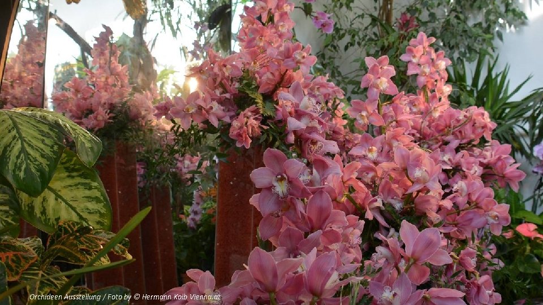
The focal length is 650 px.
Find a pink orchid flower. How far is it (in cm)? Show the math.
Position in the image: (422, 251)
Opposite edges: (413, 225), (427, 278)
Size in pixels = sqrt((427 - 413)^2 + (278 - 225)^2) = 55 px
Real size: about 10.9 cm
Distance from the camera = focal length * real size / size in pixels = 650 * 10.9 / 55 = 128.8 cm
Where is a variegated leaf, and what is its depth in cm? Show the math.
Position in the image: (69, 199)
Opposite edges: (21, 211), (104, 190)
Size in pixels = sqrt((104 - 21)^2 + (211 - 190)^2) = 86 px
Real size: about 19.2 cm
Distance from the camera = focal length * real size / size in pixels = 650 * 19.2 / 86 = 145.1 cm
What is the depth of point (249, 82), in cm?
199.3
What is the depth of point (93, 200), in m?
1.449
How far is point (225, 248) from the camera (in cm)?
207.4
